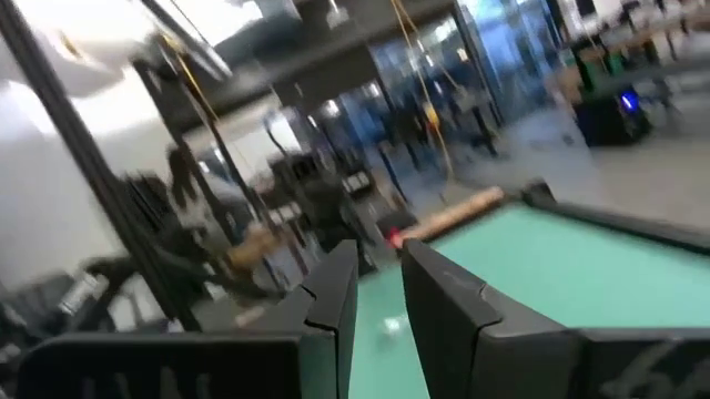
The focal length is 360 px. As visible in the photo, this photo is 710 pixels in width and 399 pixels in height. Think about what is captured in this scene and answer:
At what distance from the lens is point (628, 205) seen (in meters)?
1.731

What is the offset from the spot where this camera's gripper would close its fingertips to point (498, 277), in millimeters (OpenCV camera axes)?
(158, 77, 306)

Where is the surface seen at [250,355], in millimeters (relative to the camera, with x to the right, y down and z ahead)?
(-10, 15, 34)

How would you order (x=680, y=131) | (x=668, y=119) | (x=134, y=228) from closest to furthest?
(x=134, y=228), (x=680, y=131), (x=668, y=119)

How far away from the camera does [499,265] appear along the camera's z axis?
43.6cm

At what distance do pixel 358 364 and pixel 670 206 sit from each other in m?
1.874

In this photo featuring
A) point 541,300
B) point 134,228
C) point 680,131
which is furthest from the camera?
point 680,131

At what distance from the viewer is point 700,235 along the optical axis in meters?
0.345

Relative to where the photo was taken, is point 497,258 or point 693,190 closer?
point 497,258

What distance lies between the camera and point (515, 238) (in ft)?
1.538

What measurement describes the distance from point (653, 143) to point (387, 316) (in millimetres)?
2520

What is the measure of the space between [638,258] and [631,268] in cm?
1.7

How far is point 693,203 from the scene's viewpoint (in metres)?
1.559

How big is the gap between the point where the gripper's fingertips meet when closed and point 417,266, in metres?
0.022

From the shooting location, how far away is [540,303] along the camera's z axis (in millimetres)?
355

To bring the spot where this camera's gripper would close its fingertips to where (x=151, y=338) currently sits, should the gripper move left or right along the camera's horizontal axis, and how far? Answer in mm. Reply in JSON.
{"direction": "left", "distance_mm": 30}

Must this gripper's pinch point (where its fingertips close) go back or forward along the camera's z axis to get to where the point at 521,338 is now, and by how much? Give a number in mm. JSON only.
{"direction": "back", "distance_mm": 56}

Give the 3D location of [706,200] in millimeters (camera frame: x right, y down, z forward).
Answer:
(1536, 21, 1550)

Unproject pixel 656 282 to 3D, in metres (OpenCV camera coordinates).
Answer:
(0.274, 0.078, 0.321)

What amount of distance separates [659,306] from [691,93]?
3.254m

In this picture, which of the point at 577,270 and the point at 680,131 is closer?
the point at 577,270

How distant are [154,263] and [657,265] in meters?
0.730

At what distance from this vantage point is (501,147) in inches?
128.47

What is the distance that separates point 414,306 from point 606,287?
13.35 inches

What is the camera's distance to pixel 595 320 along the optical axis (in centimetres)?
31.0

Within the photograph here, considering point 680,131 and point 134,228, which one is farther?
point 680,131

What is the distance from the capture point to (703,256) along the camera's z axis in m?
0.326
